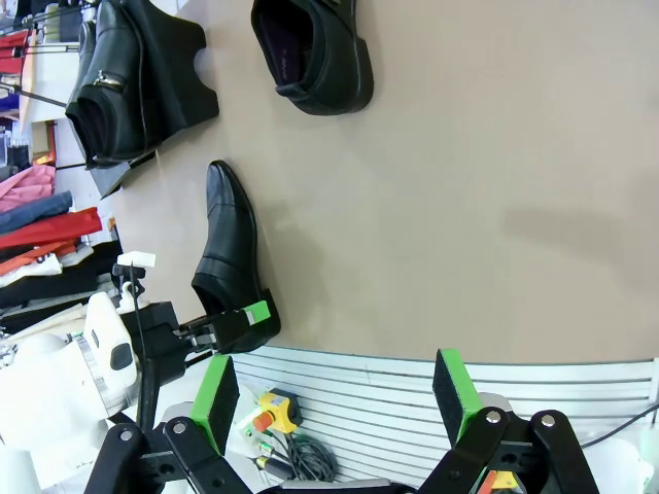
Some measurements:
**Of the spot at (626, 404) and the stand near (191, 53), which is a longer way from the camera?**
the stand near (191, 53)

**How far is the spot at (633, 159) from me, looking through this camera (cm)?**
22.4 cm

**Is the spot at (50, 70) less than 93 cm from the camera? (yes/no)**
no

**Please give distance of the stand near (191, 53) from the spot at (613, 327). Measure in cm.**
62.2 cm

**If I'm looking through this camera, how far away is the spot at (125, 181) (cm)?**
78.3 cm

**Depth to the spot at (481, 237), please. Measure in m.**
0.330 m

